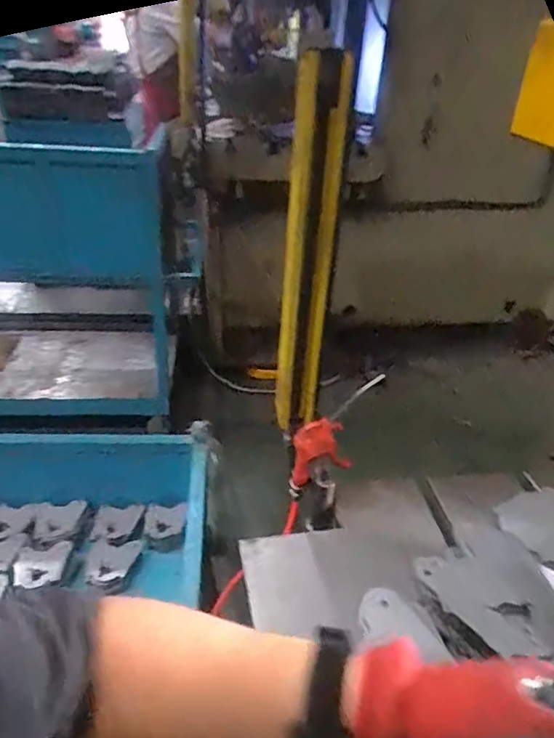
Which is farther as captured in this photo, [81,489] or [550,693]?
[81,489]

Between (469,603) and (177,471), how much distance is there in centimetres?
123.8

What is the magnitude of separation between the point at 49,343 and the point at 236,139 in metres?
1.37

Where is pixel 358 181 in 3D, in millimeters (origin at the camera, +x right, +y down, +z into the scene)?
(390, -892, 2574)

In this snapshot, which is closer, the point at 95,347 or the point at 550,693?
the point at 550,693

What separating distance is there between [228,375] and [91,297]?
0.78m

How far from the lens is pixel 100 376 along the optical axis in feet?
7.66

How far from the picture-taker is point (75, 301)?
8.981ft

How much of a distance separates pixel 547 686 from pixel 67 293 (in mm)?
2770

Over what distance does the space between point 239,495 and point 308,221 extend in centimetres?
173.4

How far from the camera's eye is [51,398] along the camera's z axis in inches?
88.12

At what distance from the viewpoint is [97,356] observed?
7.797ft

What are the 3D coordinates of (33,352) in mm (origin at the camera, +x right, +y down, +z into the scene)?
(-1127, -76, 2496)

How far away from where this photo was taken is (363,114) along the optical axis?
2578mm

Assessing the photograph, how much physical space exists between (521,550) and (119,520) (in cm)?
125.3

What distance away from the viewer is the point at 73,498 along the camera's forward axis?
1.71 metres

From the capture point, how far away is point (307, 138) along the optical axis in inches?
25.28

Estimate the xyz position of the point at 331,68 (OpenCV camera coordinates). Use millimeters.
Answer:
(62, -339, 608)

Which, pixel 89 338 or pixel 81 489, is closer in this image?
pixel 81 489

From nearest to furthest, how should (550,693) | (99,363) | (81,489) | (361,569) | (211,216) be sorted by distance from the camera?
(550,693), (361,569), (81,489), (99,363), (211,216)

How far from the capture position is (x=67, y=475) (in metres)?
1.68

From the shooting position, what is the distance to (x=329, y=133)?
0.61 metres

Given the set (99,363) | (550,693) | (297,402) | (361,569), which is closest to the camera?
(550,693)
